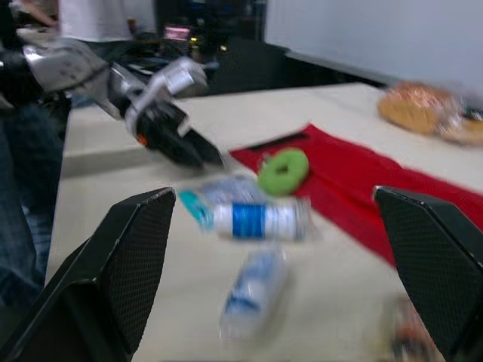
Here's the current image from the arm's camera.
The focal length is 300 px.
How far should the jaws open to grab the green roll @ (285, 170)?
Around 0.074 m

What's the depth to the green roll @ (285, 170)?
Around 0.382 m

